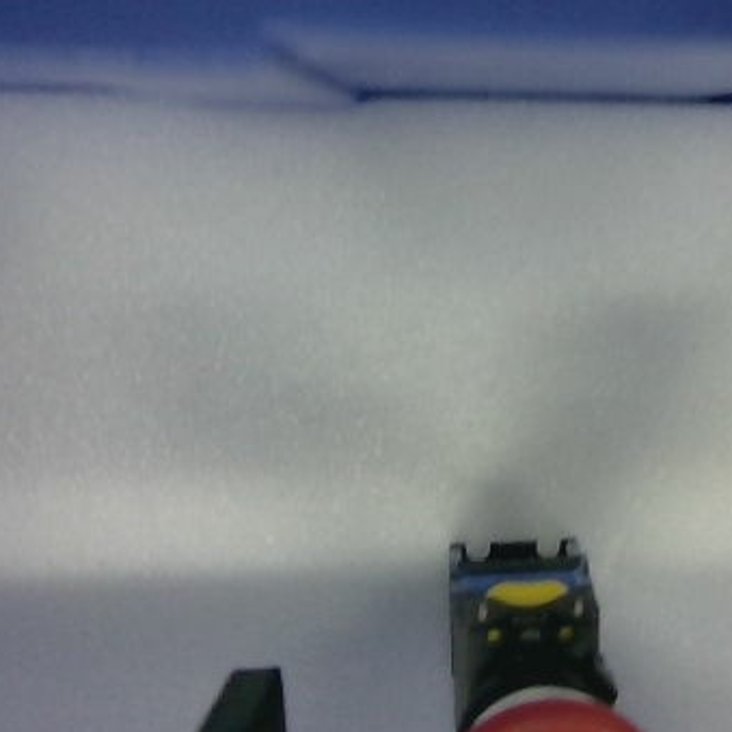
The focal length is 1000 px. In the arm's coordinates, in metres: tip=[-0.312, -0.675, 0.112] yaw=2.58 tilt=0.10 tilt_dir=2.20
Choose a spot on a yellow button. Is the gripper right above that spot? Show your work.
Yellow button: pixel (540, 592)
Where the gripper would land: (552, 589)
Error right in the picture ≈ -0.002 m
Error up in the picture ≈ 0.000 m
Picture right, in the arm's axes = (cos(yaw), sin(yaw)) = (cos(2.58), sin(2.58)) = (-0.846, 0.533)
Picture up, in the arm's axes = (-sin(yaw), cos(yaw)) = (-0.533, -0.846)
Move = error right * picture right + error up * picture up = -0.002 * (-0.846, 0.533) + 0.000 * (-0.533, -0.846) = (0.002, -0.001) m
New position = tip + move = (-0.312, -0.675) + (0.002, -0.001) = (-0.310, -0.676) m
Distance to move = sqrt(0.002^2 + (-0.001)^2) = 0.002 m
Lined up (within 0.02 m)? 0.002 < 0.02, so yes
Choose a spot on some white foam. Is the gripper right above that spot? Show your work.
White foam: pixel (182, 378)
Where the gripper would land: (552, 589)
Error right in the picture ≈ -0.075 m
Error up in the picture ≈ 0.039 m
Picture right, in the arm's axes = (cos(yaw), sin(yaw)) = (cos(2.58), sin(2.58)) = (-0.846, 0.533)
Picture up, in the arm's axes = (-sin(yaw), cos(yaw)) = (-0.533, -0.846)
Move = error right * picture right + error up * picture up = -0.075 * (-0.846, 0.533) + 0.039 * (-0.533, -0.846) = (0.043, -0.073) m
New position = tip + move = (-0.312, -0.675) + (0.043, -0.073) = (-0.269, -0.748) m
Distance to move = sqrt(0.043^2 + (-0.073)^2) = 0.085 m
Lined up (within 0.02 m)? 0.085 >= 0.02, so no
